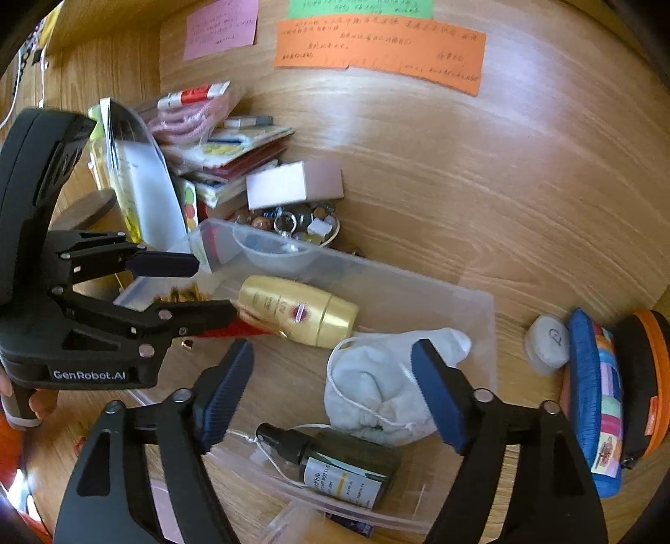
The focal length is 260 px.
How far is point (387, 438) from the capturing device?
134 millimetres

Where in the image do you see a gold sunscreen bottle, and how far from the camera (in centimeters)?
(297, 310), 20.6 centimeters

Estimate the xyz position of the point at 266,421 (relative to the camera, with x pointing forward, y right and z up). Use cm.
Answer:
(16.5, -4.7, -10.5)

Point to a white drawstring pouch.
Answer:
[385, 385]

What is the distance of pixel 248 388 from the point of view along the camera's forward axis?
18.4 centimetres

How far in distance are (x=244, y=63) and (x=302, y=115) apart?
0.365ft

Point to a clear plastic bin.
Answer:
(482, 318)

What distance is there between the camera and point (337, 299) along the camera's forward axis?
0.21 meters

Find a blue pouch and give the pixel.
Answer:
(595, 398)

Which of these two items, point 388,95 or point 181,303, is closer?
point 181,303

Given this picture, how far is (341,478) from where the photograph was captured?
10.5 centimetres

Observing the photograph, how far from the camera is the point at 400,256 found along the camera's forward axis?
284 millimetres

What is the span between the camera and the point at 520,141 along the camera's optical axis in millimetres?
153

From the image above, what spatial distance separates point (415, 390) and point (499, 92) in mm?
237

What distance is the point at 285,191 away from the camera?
0.711 feet

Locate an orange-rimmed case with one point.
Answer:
[645,377]

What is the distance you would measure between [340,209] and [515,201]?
188 mm

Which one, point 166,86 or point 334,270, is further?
point 166,86

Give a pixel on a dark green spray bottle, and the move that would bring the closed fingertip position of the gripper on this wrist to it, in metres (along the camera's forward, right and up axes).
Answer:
[344, 465], offset (-0.018, 0.006, -0.063)

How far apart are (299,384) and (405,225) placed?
0.19m

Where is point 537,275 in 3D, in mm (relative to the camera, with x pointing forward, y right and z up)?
(209, 217, 3)

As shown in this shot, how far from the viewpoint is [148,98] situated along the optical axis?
0.894 ft

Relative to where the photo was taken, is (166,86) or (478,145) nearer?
(478,145)
